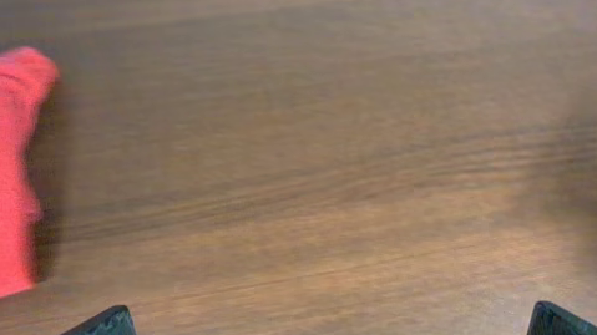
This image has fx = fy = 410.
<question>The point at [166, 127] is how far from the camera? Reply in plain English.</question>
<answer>Somewhere near 0.425 m.</answer>
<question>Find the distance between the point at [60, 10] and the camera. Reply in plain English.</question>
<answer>It's 0.523 m away.</answer>
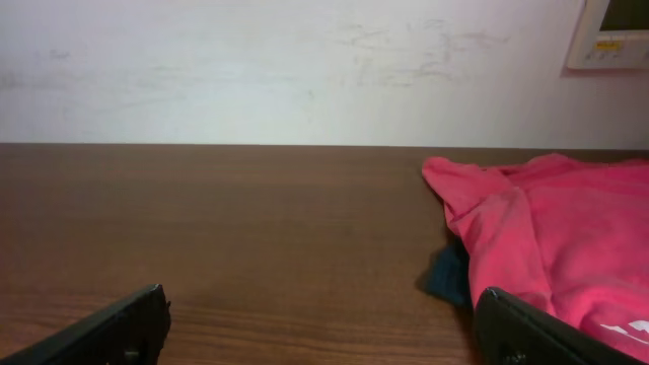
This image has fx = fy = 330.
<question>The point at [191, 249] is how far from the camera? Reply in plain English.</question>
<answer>Somewhere near 0.383 m.</answer>
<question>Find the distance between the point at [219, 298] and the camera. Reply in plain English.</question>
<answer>It's 0.319 m away.</answer>
